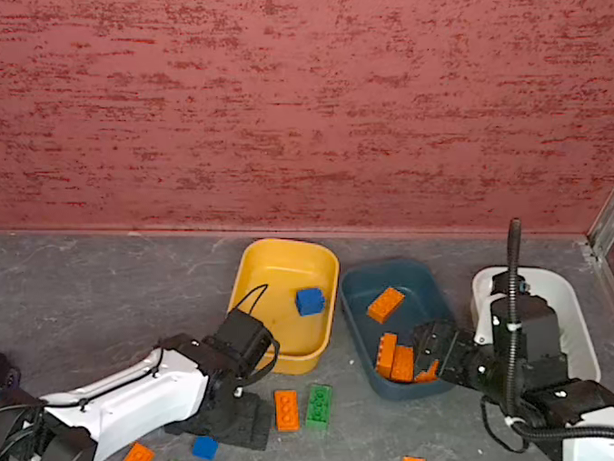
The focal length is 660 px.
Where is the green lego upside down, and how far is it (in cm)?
(321, 396), 100.3 cm
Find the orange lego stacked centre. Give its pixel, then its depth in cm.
(388, 341), 104.8 cm
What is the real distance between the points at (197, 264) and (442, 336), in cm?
53.0
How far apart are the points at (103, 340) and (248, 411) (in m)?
0.346
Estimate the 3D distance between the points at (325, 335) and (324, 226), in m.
0.311
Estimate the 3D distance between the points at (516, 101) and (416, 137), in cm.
16.2
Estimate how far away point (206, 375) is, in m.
0.659
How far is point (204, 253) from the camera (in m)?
1.218
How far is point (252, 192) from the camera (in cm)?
119.2
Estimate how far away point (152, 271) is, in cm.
118.7
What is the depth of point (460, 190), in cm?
119.5
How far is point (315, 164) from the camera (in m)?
1.141
